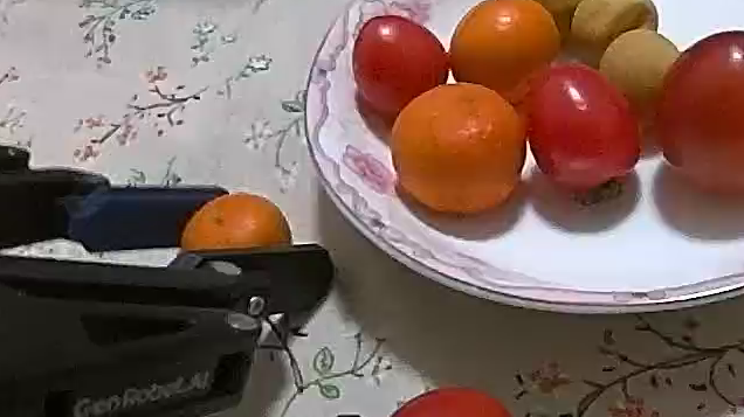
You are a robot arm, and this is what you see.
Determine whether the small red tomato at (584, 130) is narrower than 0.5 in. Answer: nope
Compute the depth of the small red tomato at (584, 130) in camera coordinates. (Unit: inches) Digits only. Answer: 8.7
